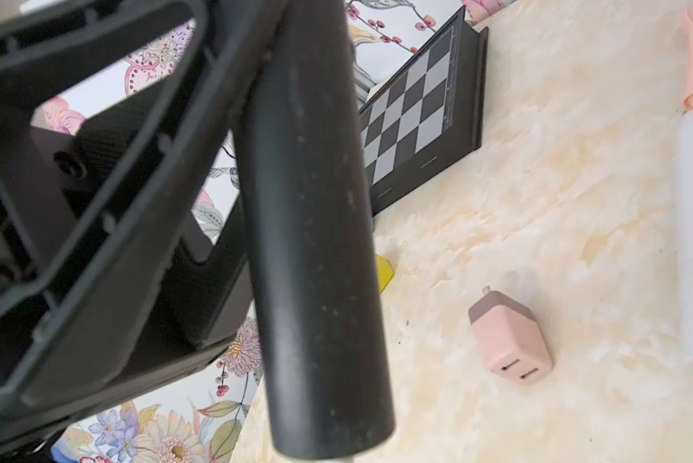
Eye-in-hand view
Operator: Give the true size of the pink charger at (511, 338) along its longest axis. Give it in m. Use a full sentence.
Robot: The object referred to as the pink charger at (511, 338) is roughly 0.059 metres long.
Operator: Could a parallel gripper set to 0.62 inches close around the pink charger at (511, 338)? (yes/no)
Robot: No
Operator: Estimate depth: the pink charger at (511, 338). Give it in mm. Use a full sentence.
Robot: The z-distance from the camera to the pink charger at (511, 338) is 268 millimetres.
